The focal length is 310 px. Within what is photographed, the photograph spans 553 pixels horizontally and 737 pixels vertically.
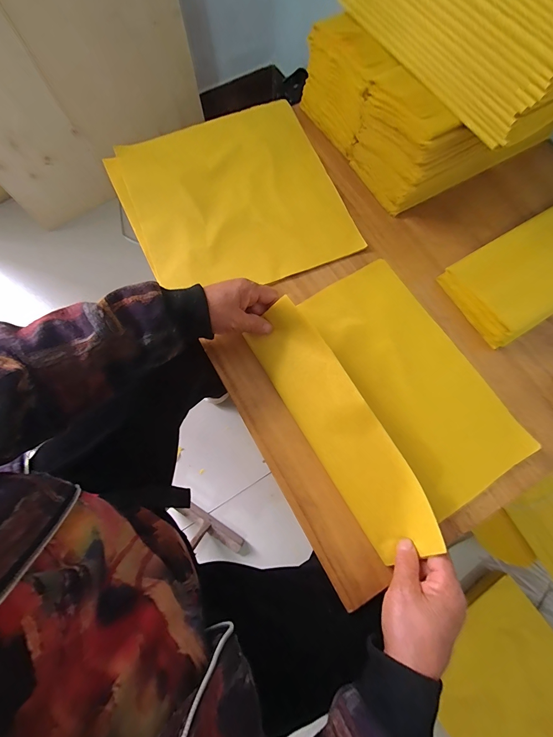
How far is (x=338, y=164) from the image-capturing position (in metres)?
0.50

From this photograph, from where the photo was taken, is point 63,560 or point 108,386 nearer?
point 63,560

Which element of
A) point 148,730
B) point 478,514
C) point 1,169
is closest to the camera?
point 148,730

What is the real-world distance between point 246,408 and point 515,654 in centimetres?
86.5

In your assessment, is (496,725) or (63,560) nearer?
(63,560)

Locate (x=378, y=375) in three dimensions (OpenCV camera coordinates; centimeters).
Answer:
(13.3, 1.0, 40.5)

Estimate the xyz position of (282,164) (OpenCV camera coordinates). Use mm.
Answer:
(9, -321, 487)

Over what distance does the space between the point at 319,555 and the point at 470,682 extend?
2.403ft

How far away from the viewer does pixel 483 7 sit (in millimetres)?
403

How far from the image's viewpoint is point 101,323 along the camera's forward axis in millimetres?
302

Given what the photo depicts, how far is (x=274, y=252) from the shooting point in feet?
1.49

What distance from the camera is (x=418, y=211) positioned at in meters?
0.48

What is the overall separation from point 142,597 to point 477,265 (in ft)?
1.74

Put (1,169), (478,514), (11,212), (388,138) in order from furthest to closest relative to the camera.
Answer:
(11,212) → (1,169) → (388,138) → (478,514)

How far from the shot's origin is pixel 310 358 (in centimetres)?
37.2

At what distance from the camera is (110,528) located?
0.921ft

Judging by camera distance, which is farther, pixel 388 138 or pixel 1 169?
pixel 1 169

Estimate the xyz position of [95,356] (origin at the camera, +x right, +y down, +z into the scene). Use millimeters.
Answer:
(-177, -12, 303)

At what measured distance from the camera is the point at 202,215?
0.46 m

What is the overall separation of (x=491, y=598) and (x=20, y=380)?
41.12 inches

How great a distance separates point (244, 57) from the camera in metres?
1.02

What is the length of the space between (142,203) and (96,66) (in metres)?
0.54

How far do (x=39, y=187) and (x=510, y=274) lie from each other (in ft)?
3.69
